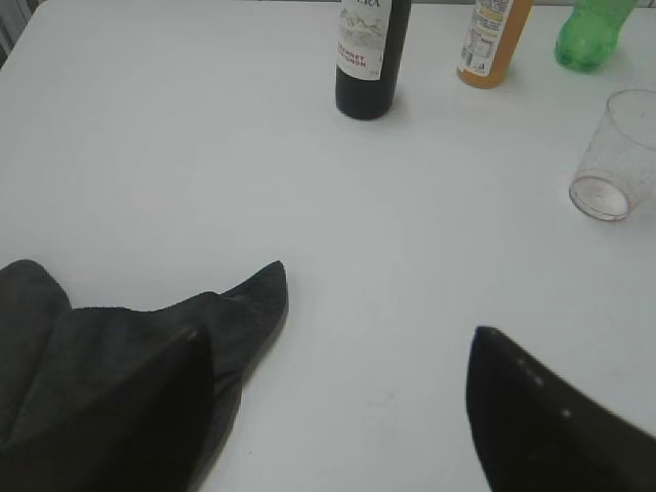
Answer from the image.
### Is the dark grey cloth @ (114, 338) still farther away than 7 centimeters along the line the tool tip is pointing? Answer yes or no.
Yes.

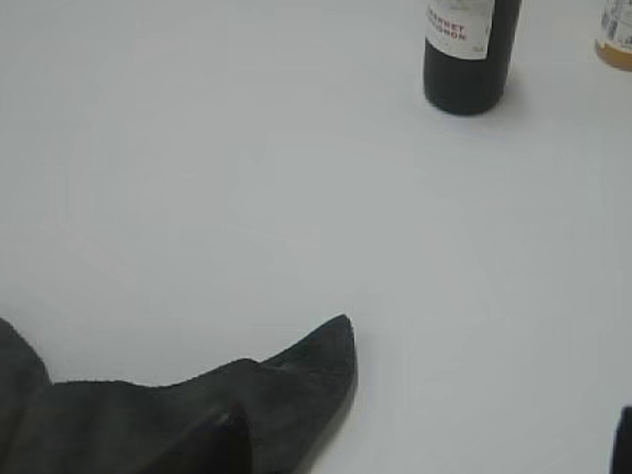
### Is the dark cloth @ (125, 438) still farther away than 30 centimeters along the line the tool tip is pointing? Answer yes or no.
No.

